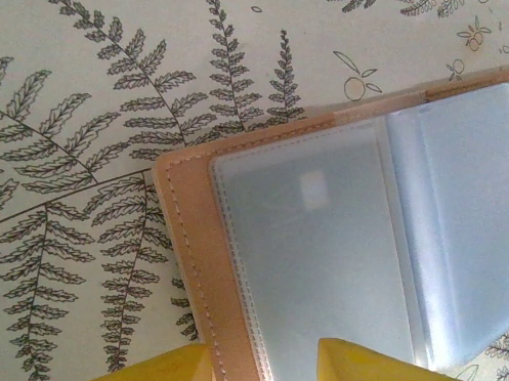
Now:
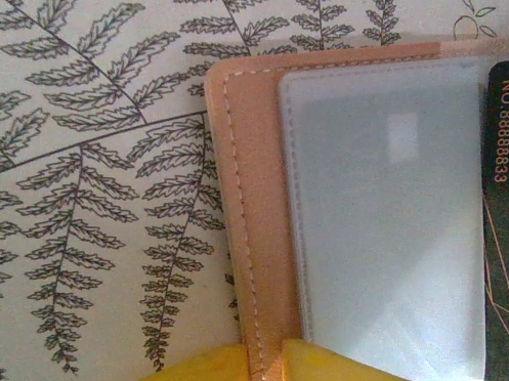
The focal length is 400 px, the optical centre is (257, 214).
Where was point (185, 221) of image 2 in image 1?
[134, 257]
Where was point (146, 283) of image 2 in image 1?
[105, 310]
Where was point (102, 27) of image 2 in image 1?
[58, 113]
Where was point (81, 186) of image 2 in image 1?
[47, 237]
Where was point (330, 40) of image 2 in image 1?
[242, 106]
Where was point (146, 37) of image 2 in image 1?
[94, 117]
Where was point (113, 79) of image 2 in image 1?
[68, 151]
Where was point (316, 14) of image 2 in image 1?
[229, 87]
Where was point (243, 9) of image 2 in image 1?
[169, 89]
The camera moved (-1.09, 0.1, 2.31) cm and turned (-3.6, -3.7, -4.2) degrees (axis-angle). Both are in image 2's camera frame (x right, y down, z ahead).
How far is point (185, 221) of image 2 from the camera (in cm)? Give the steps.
Match in image 1: (134, 257)
Lens distortion: small
With the camera's turn undone = (134, 257) rotated by (3.6, 3.7, 4.2) degrees = (160, 223)
Disparity in x = 160 - 185 = -25 px
Pixels from centre = 160 - 257 = -97 px
Depth = (focal length * move right - pixels from centre * move ahead) / disparity = (400 * (-1.09) - (-97) * 2.31) / (-25) = (-436 - (-224.07)) / (-25) = -211.93 / (-25) = 8.5 cm
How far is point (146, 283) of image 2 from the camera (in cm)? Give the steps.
Match in image 1: (105, 310)
Lens distortion: small
With the camera's turn undone = (105, 310) rotated by (3.6, 3.7, 4.2) degrees = (130, 272)
Disparity in x = 130 - 146 = -16 px
Pixels from centre = 130 - 257 = -127 px
Depth = (focal length * move right - pixels from centre * move ahead) / disparity = (400 * (-1.09) - (-127) * 2.31) / (-16) = (-436 - (-293.37)) / (-16) = -142.63 / (-16) = 8.9 cm
